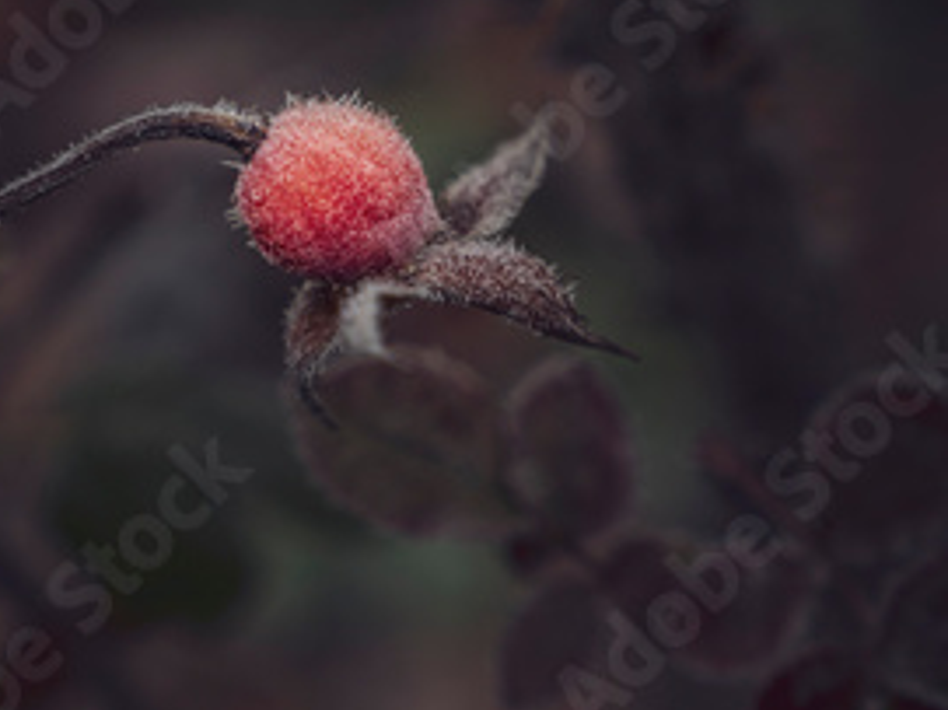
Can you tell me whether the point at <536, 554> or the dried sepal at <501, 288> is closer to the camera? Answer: dried sepal at <501, 288>
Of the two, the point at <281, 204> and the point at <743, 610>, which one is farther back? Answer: point at <743, 610>
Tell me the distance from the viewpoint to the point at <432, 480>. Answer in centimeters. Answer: 21.1
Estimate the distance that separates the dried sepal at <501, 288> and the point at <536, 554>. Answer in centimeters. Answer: 5.6
